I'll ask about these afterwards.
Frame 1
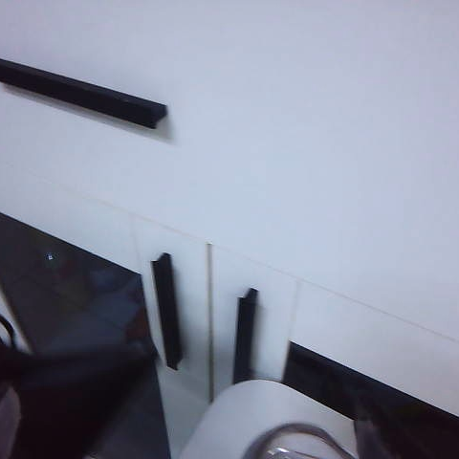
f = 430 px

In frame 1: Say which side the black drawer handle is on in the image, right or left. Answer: Left.
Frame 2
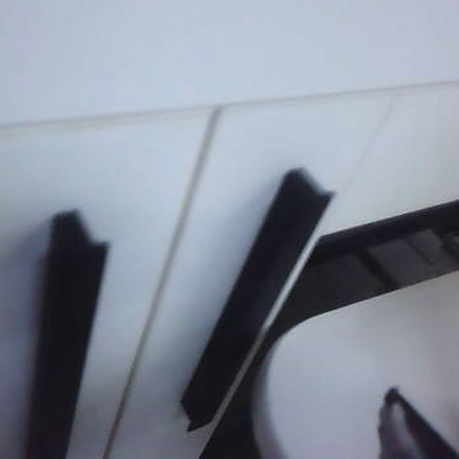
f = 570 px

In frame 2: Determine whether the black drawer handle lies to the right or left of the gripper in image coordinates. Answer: Right.
